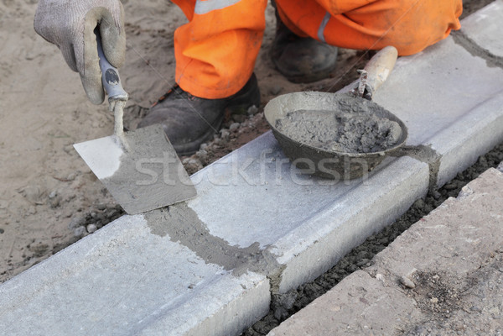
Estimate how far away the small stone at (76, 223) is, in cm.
235.4
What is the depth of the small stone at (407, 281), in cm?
175.0
